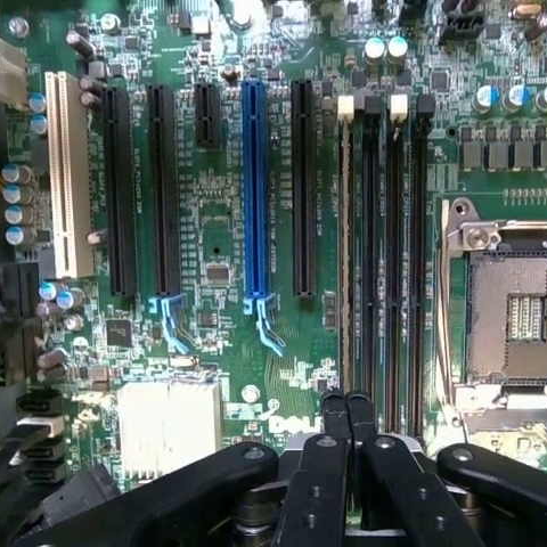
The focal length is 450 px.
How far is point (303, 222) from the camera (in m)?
0.19
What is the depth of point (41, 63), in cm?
19.8
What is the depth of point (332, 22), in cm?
18.9
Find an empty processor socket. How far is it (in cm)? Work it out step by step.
Location: (530, 315)
Edge pixels: (524, 383), (529, 252)
Size in the image = sqrt((529 - 524)^2 + (383 - 252)^2) = 131 px
True size: about 5.7 cm
Depth = focal length * true size / size in the image = 450 * 5.7 / 131 = 19.6 cm
